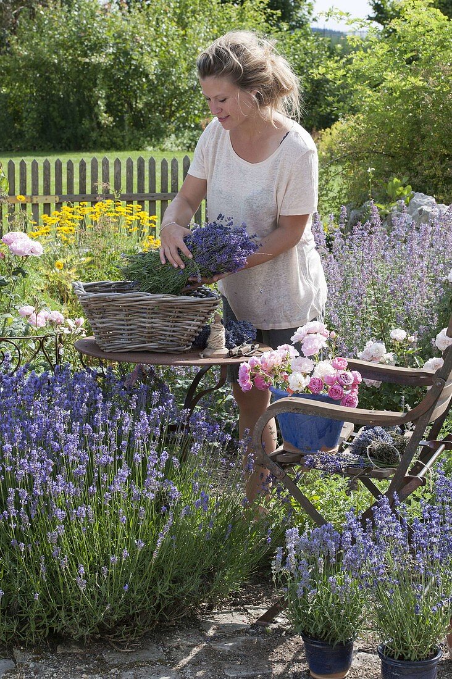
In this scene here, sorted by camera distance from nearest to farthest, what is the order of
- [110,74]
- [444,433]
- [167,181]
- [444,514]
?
[444,514] → [444,433] → [167,181] → [110,74]

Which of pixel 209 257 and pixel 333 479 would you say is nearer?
pixel 209 257

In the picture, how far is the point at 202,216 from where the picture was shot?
429 inches

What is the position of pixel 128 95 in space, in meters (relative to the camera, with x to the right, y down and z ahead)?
(-2.40, -6.00, 18.86)

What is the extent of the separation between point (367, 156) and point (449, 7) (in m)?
12.6

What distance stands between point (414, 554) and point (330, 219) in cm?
554

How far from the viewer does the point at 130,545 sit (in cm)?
246

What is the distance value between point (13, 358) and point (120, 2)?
1817 centimetres

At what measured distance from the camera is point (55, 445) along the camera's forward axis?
2.65 meters

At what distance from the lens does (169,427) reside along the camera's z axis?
3.36 meters

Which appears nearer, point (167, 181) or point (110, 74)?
point (167, 181)

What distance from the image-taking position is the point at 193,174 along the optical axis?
320 centimetres

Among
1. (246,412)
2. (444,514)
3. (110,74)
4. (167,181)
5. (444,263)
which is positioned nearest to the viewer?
(444,514)

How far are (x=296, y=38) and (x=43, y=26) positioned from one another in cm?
750

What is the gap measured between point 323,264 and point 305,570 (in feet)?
10.9

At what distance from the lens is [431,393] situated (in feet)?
8.09

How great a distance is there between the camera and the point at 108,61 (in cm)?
1836

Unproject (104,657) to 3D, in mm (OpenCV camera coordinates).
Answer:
(-400, 1043, 2521)

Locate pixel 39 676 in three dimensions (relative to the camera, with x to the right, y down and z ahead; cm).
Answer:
(-59, 106, 242)

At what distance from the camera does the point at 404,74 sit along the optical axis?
30.9 ft

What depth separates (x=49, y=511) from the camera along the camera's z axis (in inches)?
102

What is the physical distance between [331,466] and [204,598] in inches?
26.6

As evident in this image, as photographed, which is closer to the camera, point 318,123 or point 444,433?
point 444,433
